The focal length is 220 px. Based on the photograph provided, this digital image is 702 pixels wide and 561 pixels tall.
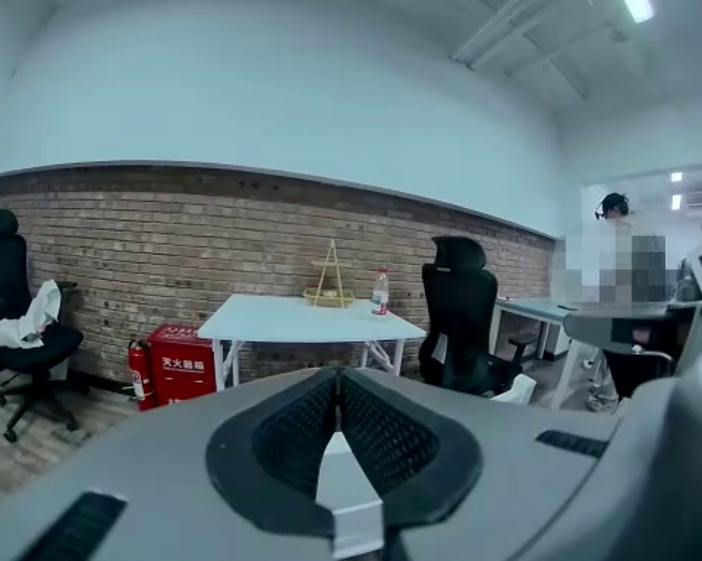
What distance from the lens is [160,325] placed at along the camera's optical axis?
0.987 m

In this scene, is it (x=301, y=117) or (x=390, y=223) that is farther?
(x=390, y=223)

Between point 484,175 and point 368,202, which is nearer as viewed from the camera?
point 368,202

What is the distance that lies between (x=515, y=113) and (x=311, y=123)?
6.671ft

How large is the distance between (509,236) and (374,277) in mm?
1415

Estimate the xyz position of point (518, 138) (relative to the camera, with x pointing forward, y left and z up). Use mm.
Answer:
(1570, -1591, 1276)

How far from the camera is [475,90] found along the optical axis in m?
1.345

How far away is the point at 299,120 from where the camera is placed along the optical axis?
38.71 inches

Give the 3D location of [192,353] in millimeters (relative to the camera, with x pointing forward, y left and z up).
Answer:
(916, 760, -375)

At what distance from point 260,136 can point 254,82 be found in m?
0.348

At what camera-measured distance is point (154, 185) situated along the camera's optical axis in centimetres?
89.3

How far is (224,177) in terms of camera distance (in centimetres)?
102.5

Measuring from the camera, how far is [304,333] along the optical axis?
0.712 m

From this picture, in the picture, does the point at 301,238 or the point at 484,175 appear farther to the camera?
the point at 484,175

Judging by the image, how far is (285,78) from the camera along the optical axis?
0.908 metres

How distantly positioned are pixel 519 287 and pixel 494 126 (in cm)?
150.4

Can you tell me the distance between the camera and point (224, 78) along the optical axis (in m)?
0.802

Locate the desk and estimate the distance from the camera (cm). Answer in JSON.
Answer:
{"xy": [287, 315], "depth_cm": 88.1}
